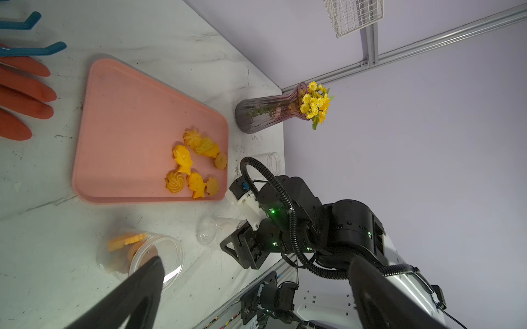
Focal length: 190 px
> fingertips—the pink tray located at x=120, y=128 distance (cm)? A rough figure will do.
34 centimeters.
